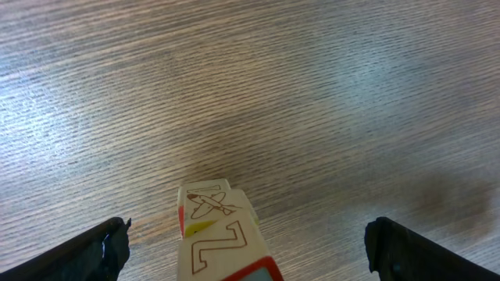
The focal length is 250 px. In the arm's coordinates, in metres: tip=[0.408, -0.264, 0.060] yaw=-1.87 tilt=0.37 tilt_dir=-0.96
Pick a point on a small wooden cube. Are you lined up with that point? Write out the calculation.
Small wooden cube: pixel (224, 254)
Going straight down, the gripper lands at: (248, 230)
Error right in the image ≈ -0.011 m
Error up in the image ≈ 0.001 m
Image right, in the arm's axes = (cos(yaw), sin(yaw)) = (cos(-1.87), sin(-1.87)) = (-0.295, -0.956)
Image up, in the arm's axes = (-sin(yaw), cos(yaw)) = (0.956, -0.295)
Move = error right × image right + error up × image up = -0.011 × (-0.295, -0.956) + 0.001 × (0.956, -0.295) = (0.004, 0.010) m
Target = tip + move = (0.408, -0.264) + (0.004, 0.010) = (0.412, -0.254) m
Distance to move = √(0.004² + 0.010²) = 0.011 m
Lined up (within 0.02 m)? 0.011 < 0.02, so yes
